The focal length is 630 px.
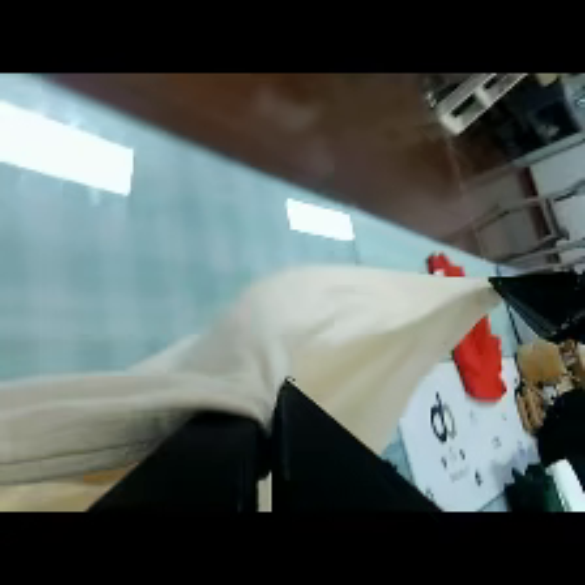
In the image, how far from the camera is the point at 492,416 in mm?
1239

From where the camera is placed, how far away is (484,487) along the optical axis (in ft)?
3.61

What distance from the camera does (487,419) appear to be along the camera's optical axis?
1213mm

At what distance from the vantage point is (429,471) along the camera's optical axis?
3.086 ft

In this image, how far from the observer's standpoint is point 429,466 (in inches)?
37.25

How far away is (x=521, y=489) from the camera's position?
1.18 m

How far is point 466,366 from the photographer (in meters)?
1.17

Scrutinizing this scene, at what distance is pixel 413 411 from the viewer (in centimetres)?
95.4

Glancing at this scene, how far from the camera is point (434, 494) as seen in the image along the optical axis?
0.93 metres

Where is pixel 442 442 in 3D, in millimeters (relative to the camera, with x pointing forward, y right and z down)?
(1011, 274, 226)
